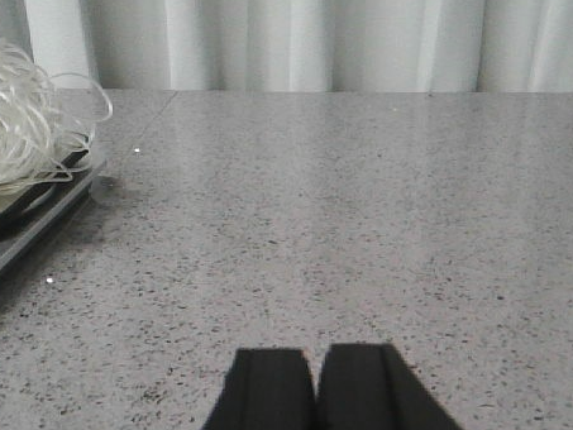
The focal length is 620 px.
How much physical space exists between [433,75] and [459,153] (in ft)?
0.707

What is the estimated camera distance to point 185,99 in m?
0.654

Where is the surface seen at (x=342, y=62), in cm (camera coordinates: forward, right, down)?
(70.3, 6.3, -17.1)

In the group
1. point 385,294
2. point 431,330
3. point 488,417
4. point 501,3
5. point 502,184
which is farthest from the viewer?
point 501,3

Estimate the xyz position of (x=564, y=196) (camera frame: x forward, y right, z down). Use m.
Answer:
(0.416, 0.187, -0.012)

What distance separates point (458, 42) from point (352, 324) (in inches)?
18.91

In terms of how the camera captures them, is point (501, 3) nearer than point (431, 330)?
No

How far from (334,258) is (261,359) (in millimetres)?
237

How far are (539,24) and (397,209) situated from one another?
39.4 centimetres

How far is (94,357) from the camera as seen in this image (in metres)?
0.261

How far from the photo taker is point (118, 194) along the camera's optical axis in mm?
420

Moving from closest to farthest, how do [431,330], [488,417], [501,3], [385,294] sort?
[488,417]
[431,330]
[385,294]
[501,3]

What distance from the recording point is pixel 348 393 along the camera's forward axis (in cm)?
9.4

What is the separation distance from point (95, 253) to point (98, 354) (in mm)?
93

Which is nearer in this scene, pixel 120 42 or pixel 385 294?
pixel 385 294

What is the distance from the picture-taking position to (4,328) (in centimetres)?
28.1

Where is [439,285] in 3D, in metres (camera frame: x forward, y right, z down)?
(0.312, 0.077, 0.035)

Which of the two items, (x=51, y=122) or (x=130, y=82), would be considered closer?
(x=51, y=122)

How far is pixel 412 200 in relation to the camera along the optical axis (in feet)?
1.347

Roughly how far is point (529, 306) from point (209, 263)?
0.162m

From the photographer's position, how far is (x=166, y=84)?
71.6 centimetres

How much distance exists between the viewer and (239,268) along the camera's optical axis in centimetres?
32.9

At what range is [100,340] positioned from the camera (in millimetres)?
271
